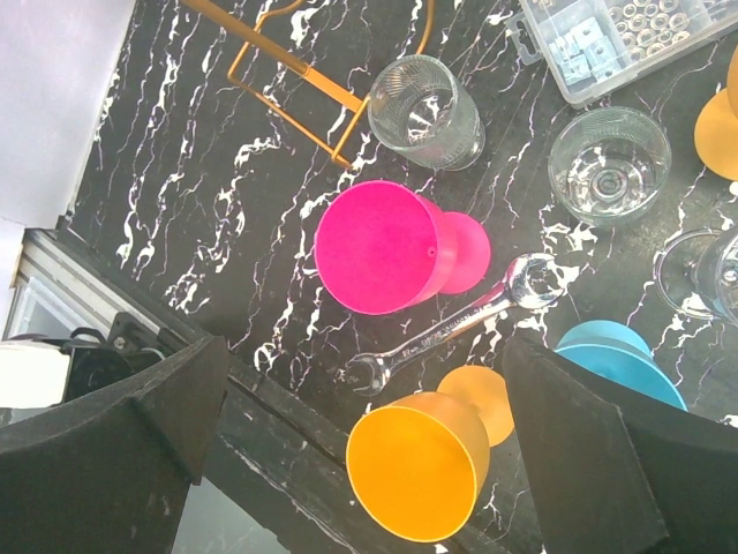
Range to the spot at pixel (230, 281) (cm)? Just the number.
57.1
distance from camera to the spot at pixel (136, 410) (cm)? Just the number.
9.2
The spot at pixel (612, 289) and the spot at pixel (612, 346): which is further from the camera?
spot at pixel (612, 289)
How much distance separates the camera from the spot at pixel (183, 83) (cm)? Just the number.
59.8
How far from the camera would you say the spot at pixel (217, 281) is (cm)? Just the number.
58.0
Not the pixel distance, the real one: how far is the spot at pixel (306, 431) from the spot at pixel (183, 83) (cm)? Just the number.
43.0
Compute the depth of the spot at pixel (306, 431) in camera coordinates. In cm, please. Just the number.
54.2
